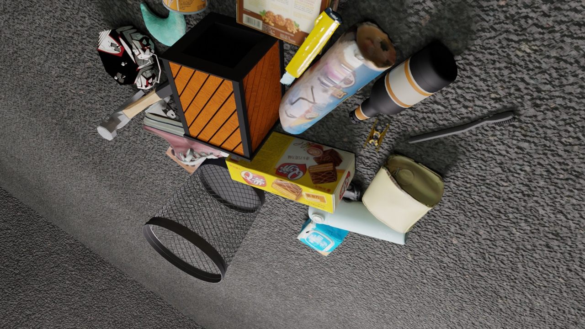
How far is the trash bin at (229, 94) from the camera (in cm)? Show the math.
Edges: (221, 15), (221, 150)
Actual size across the line of sight ≈ 22.9 cm
Apparent size = 150 − 15 = 135 px
Focal length ≈ 420 px
Depth = focal length × actual size / apparent size = 420 × 22.9 / 135 = 71.2 cm
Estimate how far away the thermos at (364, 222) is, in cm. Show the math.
Edges: (308, 208), (407, 234)
Actual size across the line of sight ≈ 21.2 cm
Apparent size = √((407 − 308)² + (234 − 208)²) = 102 px
Depth = focal length × actual size / apparent size = 420 × 21.2 / 102 = 87.3 cm
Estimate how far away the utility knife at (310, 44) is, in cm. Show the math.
Edges: (335, 11), (283, 84)
Actual size across the line of sight ≈ 12.9 cm
Apparent size = √((335 − 283)² + (84 − 11)²) = 90 px
Depth = focal length × actual size / apparent size = 420 × 12.9 / 90 = 60.2 cm
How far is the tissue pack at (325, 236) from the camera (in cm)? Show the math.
Edges: (302, 224), (341, 242)
Actual size across the line of sight ≈ 10.2 cm
Apparent size = √((341 − 302)² + (242 − 224)²) = 43 px
Depth = focal length × actual size / apparent size = 420 × 10.2 / 43 = 99.6 cm
